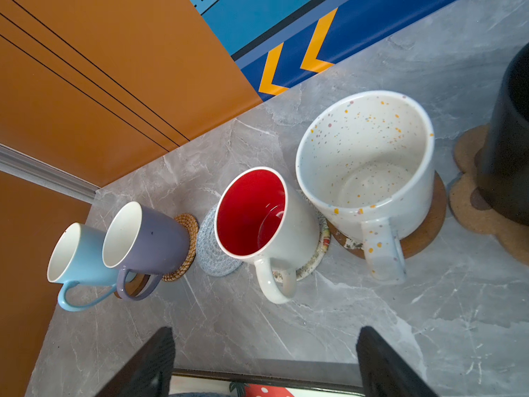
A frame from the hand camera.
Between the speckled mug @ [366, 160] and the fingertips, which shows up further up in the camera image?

In the camera image, the speckled mug @ [366, 160] appears further up.

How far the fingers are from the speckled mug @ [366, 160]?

I'd put it at 7.8 in.

